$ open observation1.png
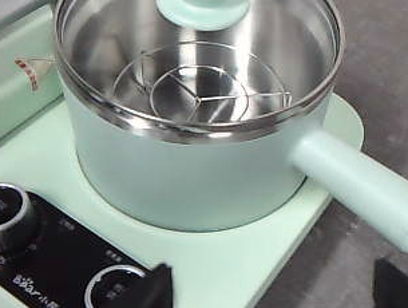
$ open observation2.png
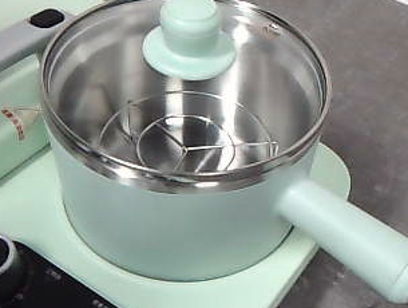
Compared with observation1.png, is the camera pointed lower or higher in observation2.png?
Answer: higher
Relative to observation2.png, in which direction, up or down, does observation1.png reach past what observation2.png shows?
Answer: down
